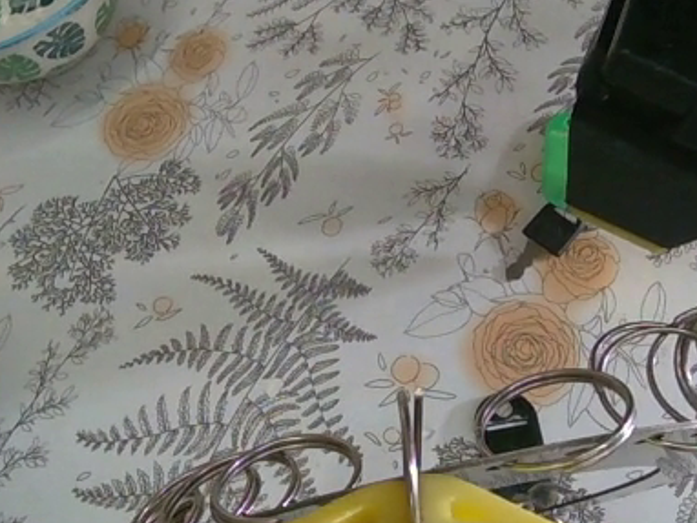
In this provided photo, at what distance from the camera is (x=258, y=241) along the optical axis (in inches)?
11.43

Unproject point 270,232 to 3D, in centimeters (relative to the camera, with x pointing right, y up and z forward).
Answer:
(-3.1, 1.2, 29.1)

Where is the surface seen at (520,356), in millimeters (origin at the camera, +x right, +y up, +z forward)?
(62, -34, 253)

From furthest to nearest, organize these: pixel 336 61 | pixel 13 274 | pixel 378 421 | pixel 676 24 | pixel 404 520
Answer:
pixel 336 61 → pixel 13 274 → pixel 378 421 → pixel 676 24 → pixel 404 520

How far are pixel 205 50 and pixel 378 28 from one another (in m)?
0.08

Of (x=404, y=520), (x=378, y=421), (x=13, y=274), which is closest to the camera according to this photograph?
(x=404, y=520)

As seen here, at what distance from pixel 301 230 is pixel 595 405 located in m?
0.13

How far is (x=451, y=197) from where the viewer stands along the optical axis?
285 millimetres

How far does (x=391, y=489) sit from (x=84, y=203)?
0.26 metres

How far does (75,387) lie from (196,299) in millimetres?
55

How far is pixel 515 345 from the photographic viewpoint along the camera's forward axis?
0.26 meters

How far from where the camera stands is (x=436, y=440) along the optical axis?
0.808ft

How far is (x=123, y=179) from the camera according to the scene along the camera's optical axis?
1.031 ft

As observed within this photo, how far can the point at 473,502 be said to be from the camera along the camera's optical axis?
8.2 centimetres

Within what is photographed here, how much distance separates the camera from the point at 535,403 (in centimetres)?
24.6

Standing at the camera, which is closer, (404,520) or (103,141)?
(404,520)

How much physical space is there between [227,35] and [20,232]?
12.8cm

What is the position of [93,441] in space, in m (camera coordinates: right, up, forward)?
(-0.093, -0.066, 0.267)

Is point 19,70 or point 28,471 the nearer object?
point 28,471

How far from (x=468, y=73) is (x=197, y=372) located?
16.9 cm

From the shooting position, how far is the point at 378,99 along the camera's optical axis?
0.31 m

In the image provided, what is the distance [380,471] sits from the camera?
0.804 feet

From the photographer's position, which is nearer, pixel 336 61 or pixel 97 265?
pixel 97 265
